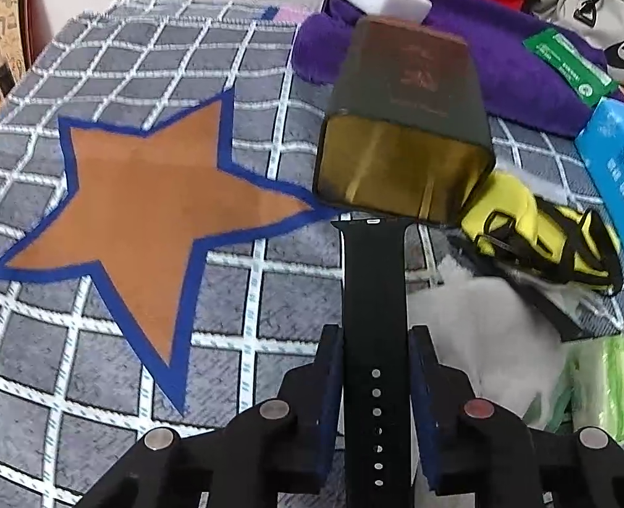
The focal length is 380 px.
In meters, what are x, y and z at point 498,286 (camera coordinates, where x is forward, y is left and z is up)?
(0.144, -0.077, -0.014)

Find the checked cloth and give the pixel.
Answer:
[40, 367]

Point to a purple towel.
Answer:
(516, 70)

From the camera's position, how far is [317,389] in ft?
0.29

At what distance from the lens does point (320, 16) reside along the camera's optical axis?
24.1 cm

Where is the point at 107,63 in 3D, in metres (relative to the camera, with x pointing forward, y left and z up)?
(0.252, 0.175, 0.151)

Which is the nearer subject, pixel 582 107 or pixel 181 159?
pixel 181 159

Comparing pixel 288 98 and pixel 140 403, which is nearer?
pixel 140 403

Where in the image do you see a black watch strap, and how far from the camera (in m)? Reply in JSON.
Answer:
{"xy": [375, 268], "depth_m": 0.122}

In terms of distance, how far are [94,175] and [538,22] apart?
498mm

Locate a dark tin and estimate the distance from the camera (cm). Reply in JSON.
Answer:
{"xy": [405, 126], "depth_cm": 15.0}

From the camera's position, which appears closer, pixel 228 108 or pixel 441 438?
pixel 441 438

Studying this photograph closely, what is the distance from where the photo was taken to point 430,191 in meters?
0.18

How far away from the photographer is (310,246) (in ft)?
0.61

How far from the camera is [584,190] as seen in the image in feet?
0.78

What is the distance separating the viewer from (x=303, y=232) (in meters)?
0.19

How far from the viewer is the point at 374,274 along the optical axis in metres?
0.12

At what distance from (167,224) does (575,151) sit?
1.035 ft

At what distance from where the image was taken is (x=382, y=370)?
4.25 inches

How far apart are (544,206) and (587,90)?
0.29 meters

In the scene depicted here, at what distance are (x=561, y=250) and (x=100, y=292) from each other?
21.9cm
